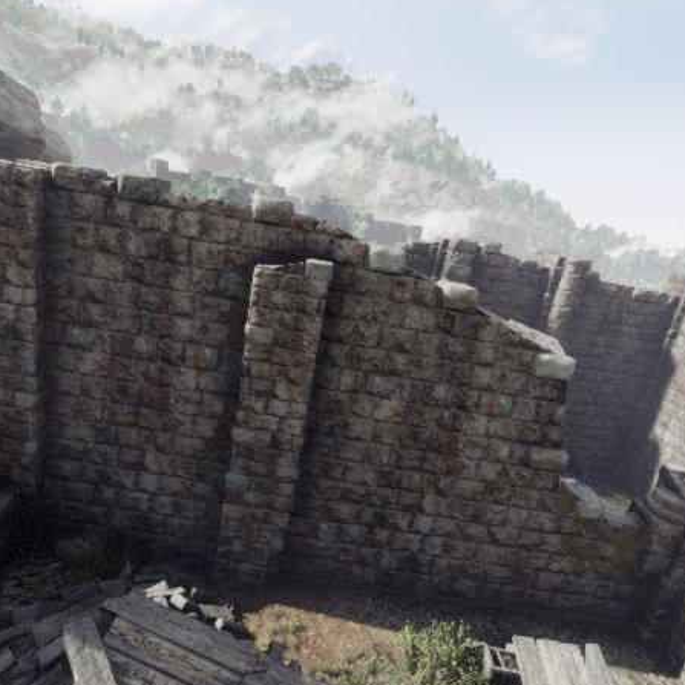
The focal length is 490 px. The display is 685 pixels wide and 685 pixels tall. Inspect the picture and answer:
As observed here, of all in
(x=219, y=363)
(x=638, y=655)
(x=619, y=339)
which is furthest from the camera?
(x=619, y=339)

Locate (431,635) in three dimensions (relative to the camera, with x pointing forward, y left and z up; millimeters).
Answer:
(9370, -1716, -5660)

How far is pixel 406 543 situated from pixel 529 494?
273 centimetres

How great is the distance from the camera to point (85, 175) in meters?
8.33

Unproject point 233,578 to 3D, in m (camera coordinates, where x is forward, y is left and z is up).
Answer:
(9.88, 2.22, -4.81)

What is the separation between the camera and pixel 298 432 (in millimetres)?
9181

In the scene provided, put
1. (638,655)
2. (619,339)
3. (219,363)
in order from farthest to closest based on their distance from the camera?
(619,339) → (638,655) → (219,363)

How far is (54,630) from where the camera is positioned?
760cm

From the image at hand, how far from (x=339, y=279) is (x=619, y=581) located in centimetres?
891

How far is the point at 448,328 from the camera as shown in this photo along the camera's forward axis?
9126 millimetres

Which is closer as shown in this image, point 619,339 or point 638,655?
point 638,655

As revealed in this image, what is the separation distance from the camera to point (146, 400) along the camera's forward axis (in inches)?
372

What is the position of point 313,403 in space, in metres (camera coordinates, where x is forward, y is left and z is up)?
(9.46, 0.57, -1.19)

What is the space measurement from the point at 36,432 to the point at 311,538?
19.1 feet

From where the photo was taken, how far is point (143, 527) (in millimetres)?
10190

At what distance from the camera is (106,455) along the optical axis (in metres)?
9.77

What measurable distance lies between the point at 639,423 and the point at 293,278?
56.6 feet

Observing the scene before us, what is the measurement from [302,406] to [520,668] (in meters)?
5.92

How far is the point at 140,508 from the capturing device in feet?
33.0

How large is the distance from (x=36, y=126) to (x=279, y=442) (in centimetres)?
1936

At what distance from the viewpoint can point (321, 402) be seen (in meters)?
9.46

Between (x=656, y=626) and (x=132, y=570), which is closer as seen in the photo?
(x=132, y=570)

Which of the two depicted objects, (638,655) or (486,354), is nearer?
(486,354)
